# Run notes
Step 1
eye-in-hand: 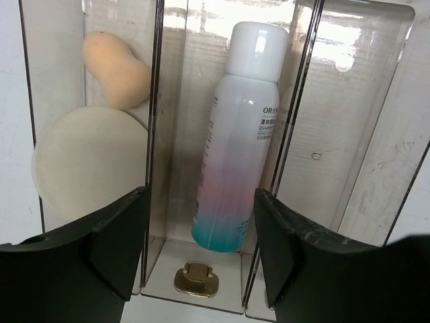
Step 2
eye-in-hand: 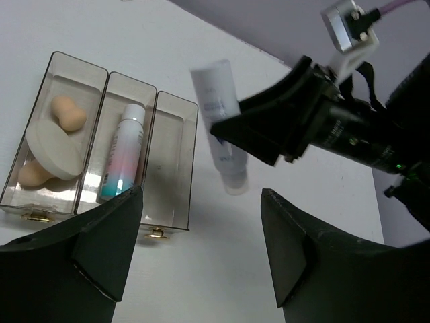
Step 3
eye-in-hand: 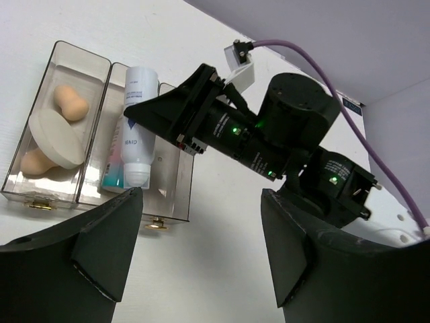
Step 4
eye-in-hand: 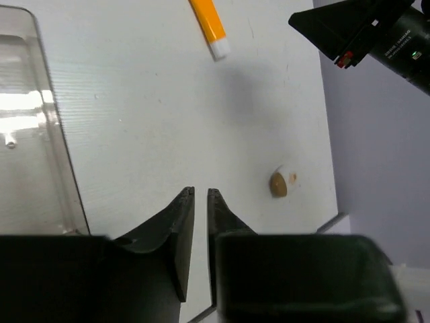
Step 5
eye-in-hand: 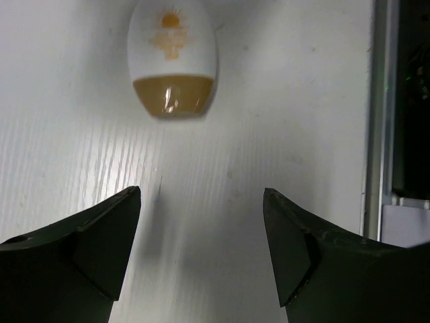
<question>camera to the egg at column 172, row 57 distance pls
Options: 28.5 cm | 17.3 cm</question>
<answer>17.3 cm</answer>
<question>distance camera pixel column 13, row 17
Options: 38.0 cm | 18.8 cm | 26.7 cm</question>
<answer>18.8 cm</answer>
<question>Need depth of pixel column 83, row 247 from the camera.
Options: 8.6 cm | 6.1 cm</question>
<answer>8.6 cm</answer>
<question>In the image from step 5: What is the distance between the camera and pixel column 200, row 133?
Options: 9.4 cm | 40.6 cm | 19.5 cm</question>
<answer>19.5 cm</answer>
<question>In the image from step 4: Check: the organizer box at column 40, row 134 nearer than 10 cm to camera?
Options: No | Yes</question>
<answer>No</answer>
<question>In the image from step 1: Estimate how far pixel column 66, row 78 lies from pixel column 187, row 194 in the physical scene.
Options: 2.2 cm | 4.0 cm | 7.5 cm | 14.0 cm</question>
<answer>14.0 cm</answer>
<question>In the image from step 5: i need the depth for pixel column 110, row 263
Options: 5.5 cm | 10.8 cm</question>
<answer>10.8 cm</answer>
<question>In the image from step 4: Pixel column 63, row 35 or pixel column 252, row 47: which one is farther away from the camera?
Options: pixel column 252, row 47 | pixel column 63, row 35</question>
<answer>pixel column 252, row 47</answer>
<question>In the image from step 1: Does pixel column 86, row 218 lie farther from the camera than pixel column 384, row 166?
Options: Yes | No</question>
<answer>No</answer>
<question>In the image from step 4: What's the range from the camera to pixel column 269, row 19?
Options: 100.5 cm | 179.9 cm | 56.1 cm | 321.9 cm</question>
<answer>56.1 cm</answer>
